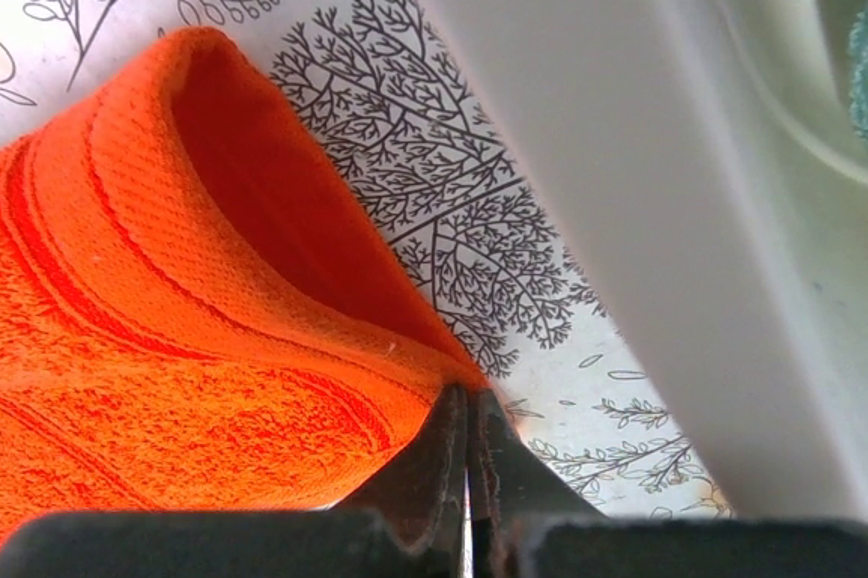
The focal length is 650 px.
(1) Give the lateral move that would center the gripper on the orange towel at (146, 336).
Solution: Around 2.5 in to the left.
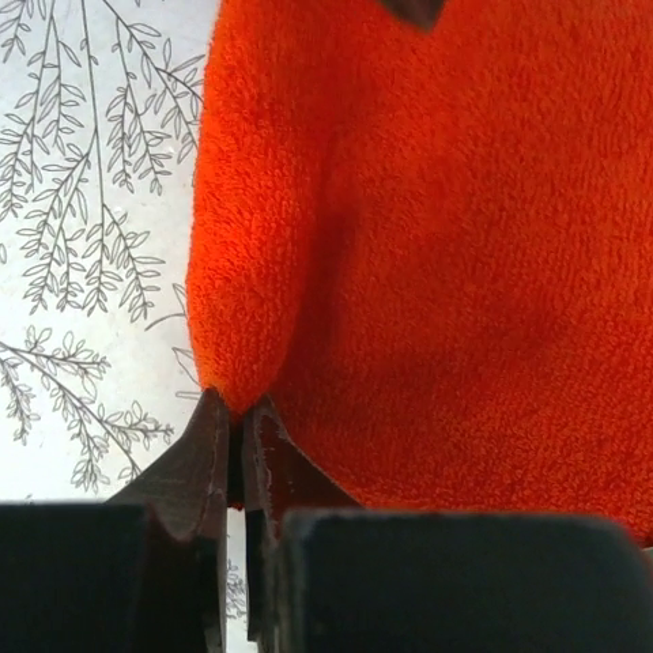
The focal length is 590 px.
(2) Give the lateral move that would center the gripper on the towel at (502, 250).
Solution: Around 2.4 in to the right.
